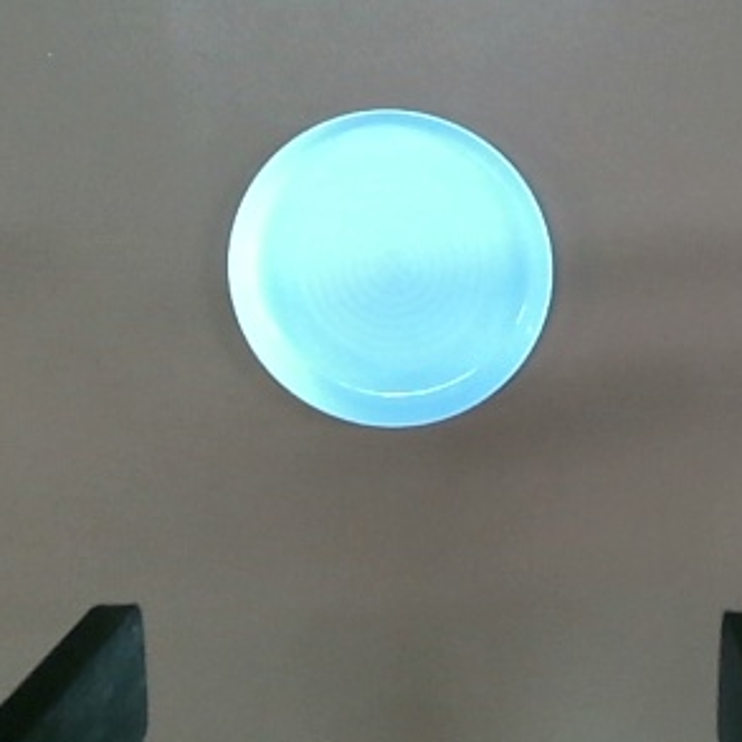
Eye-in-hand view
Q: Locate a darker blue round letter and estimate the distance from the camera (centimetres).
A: I don't see any darker blue round letter in this image.
